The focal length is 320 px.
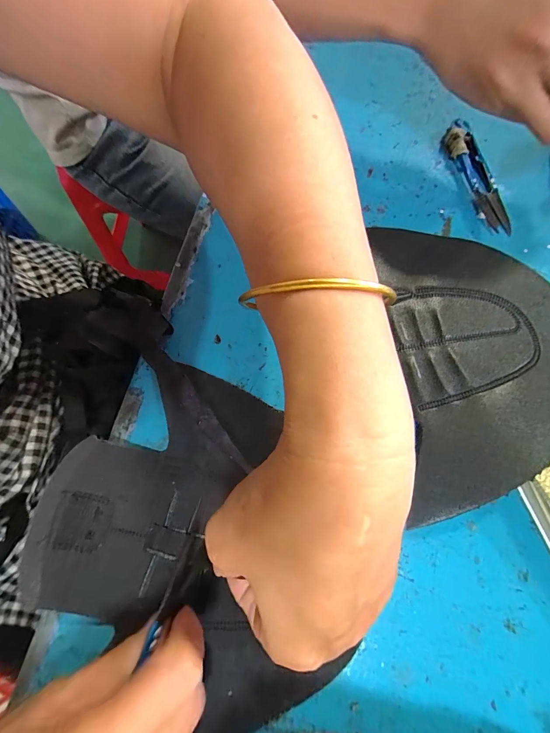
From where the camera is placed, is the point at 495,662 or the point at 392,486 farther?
the point at 495,662

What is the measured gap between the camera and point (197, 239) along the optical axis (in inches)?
9.67

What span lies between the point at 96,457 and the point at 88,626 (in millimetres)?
89

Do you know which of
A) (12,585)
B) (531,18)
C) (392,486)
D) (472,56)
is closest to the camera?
(392,486)

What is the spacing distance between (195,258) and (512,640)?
30.1cm

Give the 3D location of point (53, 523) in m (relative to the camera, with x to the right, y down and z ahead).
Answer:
(-0.121, 0.086, 0.178)

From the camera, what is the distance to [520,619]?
17.8 cm

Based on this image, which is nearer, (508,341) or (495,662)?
(495,662)

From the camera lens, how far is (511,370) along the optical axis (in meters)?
0.207

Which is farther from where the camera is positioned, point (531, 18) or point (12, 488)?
point (12, 488)

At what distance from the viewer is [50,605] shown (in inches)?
6.67

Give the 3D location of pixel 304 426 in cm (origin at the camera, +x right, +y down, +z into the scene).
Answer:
(0.9, 1.8, 9.5)

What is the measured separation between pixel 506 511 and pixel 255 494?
0.564 ft

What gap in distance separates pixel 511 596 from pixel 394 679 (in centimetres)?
7.9

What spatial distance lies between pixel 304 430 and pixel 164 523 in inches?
5.39

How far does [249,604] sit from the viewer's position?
0.164m

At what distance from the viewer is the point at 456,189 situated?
10.24 inches

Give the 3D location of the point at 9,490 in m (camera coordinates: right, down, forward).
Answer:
(-0.177, 0.083, 0.217)

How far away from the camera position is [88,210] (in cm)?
68.7

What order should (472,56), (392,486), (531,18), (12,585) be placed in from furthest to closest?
(12,585) > (472,56) > (531,18) > (392,486)

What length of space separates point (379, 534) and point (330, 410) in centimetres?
4.1

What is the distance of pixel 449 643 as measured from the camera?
0.175 metres

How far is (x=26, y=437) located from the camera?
239mm
